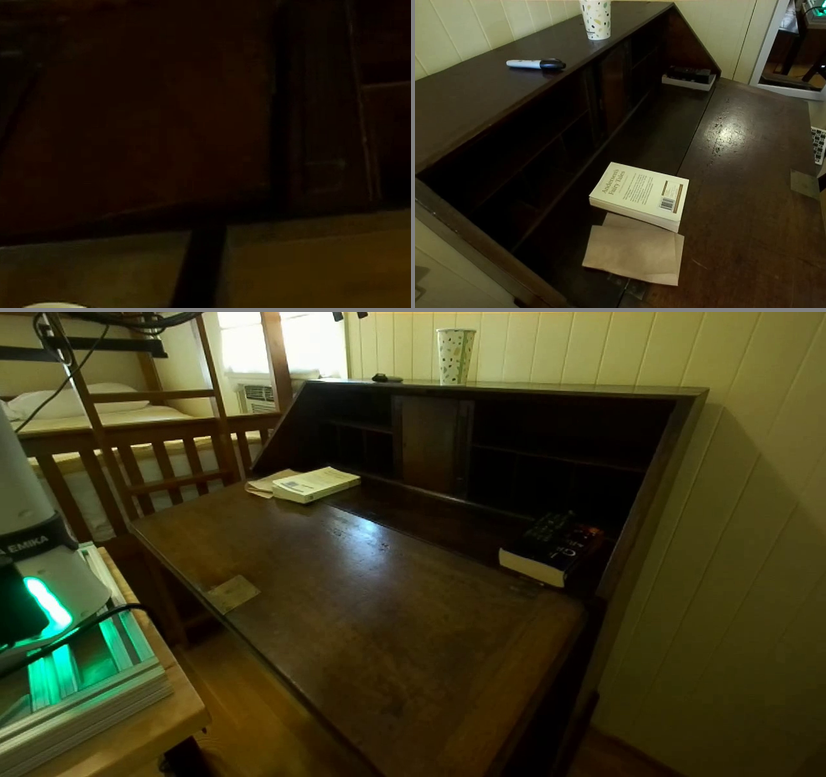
If you measured from the camera, would the spot at [138, 74] or the spot at [74, 221] be closer? Answer in a sentence.
The closer one is the spot at [74, 221].
Along the viewing direction, how far away is the spot at [289, 29]? I need it in cm. Answer in a sentence.
It's roughly 49.1cm from the lens.
Does the spot at [82, 195] sit beyond the 80cm mark from the camera?
no
Find the distance between the spot at [34, 128] and the camera. I need it in cm. Tell me briefly.
Roughly 44.4cm.
how far between the spot at [34, 128] and the spot at [74, 221]
I need it in cm. Answer in a sentence.
The distance is about 9.7cm.
